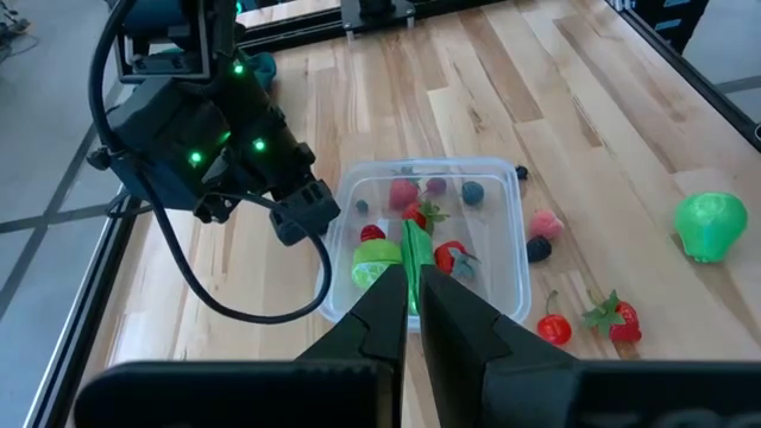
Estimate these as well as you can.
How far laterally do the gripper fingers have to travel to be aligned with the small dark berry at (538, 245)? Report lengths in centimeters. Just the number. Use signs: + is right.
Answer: 13.7
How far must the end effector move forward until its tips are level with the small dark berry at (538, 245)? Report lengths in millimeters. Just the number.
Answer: 242
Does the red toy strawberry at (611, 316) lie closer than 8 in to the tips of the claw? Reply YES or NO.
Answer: NO
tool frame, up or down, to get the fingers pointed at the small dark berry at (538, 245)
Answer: down
